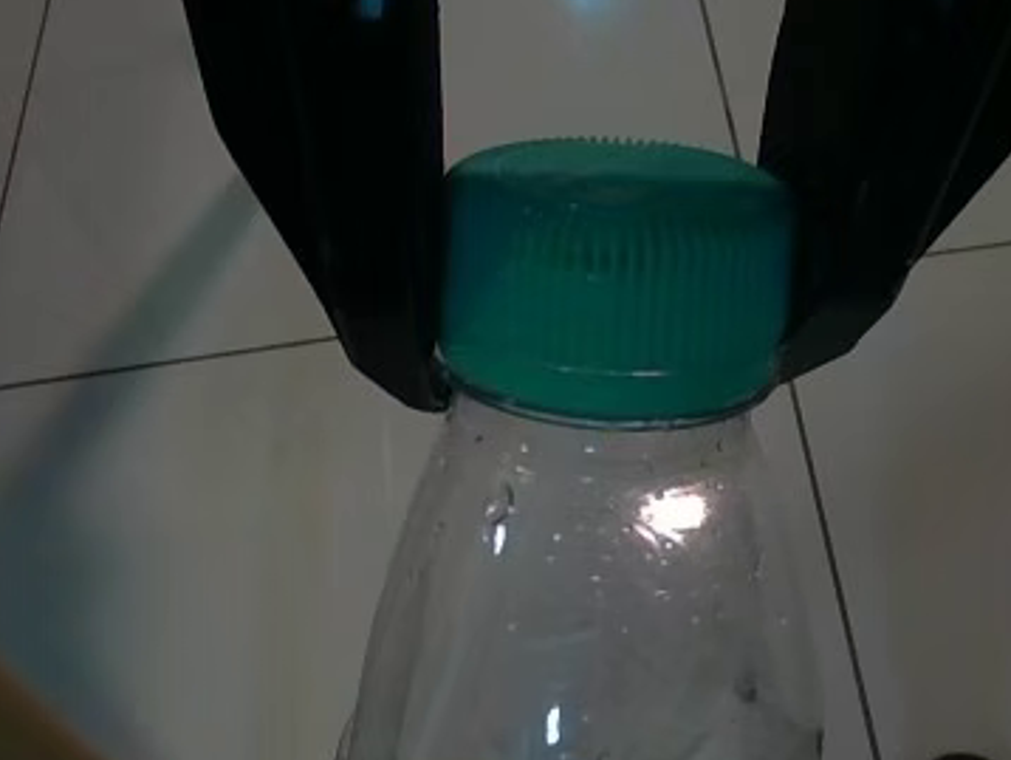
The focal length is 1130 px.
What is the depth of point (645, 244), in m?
0.083
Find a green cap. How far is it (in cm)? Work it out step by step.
Location: (619, 272)
Edges: (447, 273), (786, 291)
Size in pixels = √((786 - 447)² + (291 - 273)²) = 339 px
True size ≈ 2.7 cm
Distance from the camera = focal length · true size / size in pixels = 1130 · 2.7 / 339 = 9.0 cm
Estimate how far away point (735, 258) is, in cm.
8.5
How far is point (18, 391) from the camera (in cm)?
75.7
